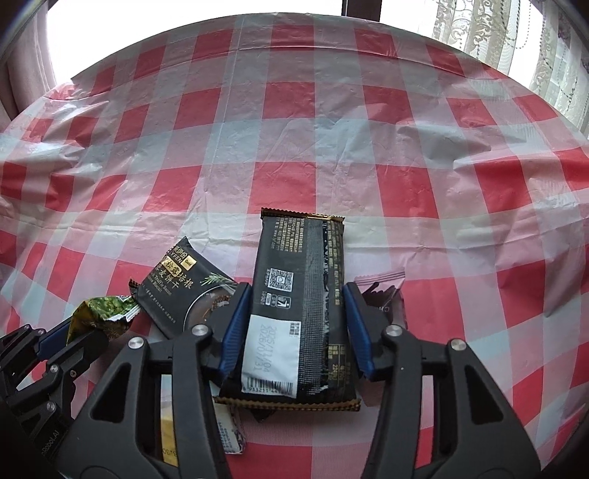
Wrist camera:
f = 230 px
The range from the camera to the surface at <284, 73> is 22 cm.
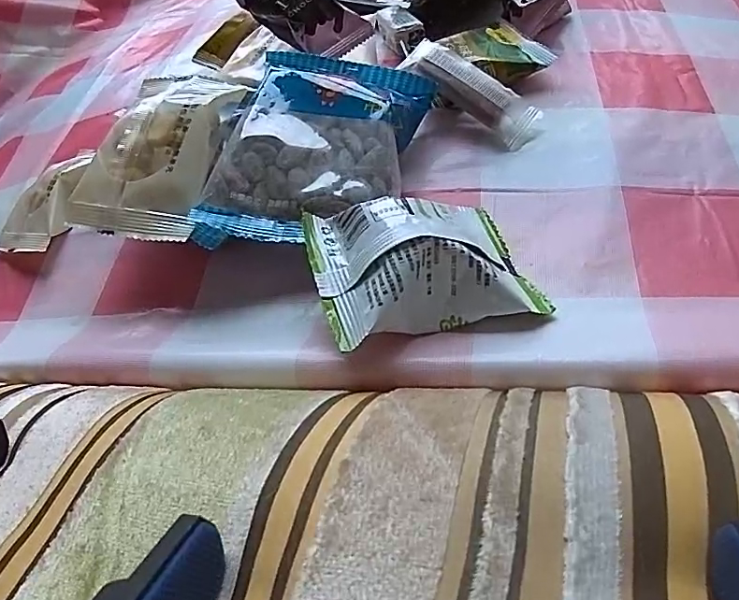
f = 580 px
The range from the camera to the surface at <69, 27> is 46 cm.
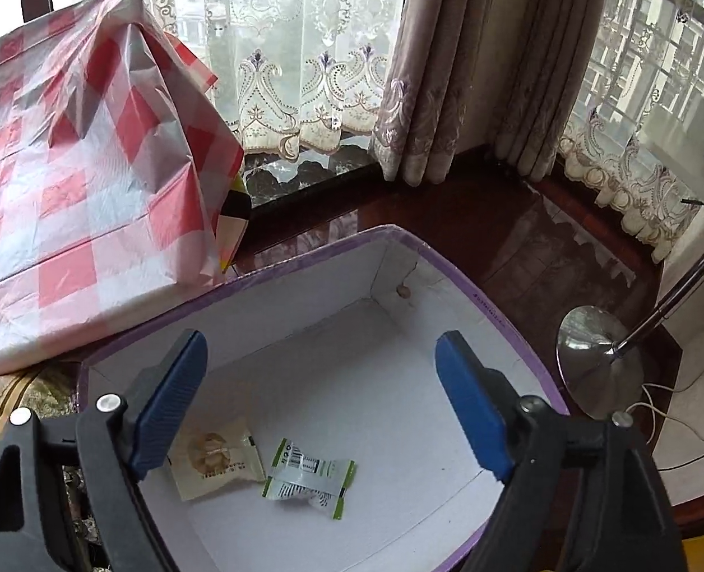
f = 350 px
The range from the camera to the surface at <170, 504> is 23 cm.
